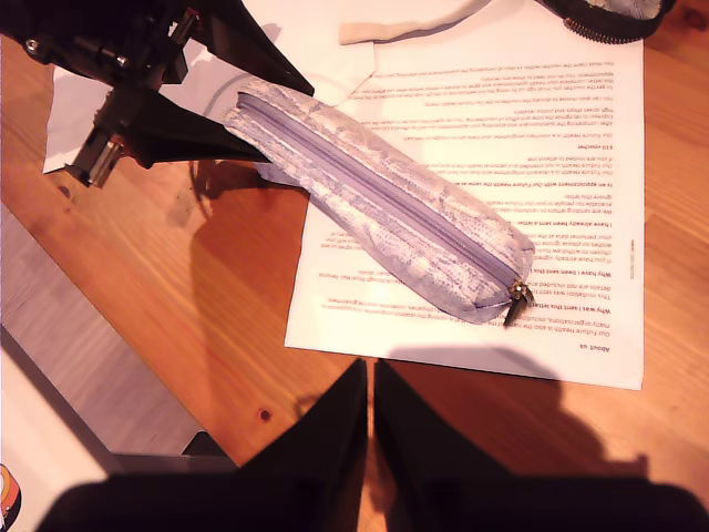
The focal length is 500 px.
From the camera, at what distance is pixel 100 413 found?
1178mm

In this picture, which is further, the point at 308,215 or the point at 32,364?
the point at 32,364

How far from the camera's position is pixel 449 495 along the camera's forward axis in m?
0.061

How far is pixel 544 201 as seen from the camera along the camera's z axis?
0.307 meters

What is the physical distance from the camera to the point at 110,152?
27.6 centimetres

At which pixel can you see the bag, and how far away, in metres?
[377, 194], 0.284 metres

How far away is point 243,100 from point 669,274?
259mm

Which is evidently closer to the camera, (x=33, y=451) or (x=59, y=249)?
(x=33, y=451)

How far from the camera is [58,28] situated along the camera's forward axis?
0.263m

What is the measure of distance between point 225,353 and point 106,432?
1.012 meters

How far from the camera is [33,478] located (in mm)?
351

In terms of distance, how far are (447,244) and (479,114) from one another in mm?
115

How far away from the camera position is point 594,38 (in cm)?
32.6

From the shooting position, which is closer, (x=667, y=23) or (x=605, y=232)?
(x=605, y=232)

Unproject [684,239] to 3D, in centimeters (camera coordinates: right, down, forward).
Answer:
(17.9, -1.6, 28.0)

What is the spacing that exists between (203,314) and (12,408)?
6.40 inches

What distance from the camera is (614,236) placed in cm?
29.0

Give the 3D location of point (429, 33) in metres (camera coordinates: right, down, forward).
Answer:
(0.049, -0.170, 0.365)
